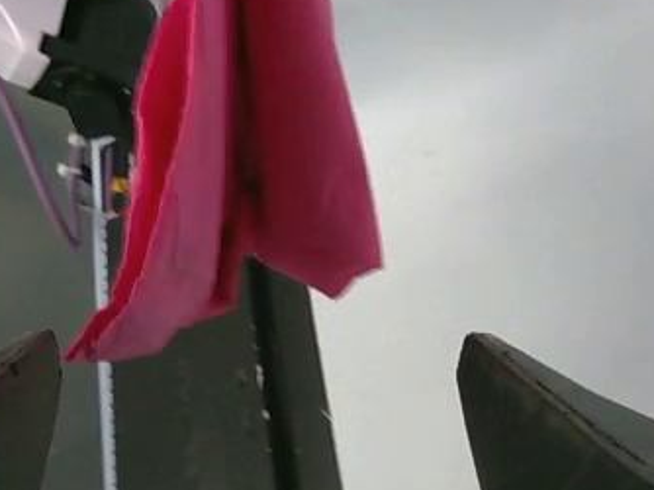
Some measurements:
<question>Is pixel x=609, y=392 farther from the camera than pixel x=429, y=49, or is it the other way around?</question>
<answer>Out of pixel x=609, y=392 and pixel x=429, y=49, the one further from the camera is pixel x=429, y=49.</answer>
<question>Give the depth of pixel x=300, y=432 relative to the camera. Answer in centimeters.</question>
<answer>Pixel x=300, y=432 sits 46.8 cm from the camera.</answer>
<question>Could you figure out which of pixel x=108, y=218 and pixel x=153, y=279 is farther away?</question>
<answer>Ranking pixel x=108, y=218 and pixel x=153, y=279 by depth, the farther comes out as pixel x=108, y=218.</answer>
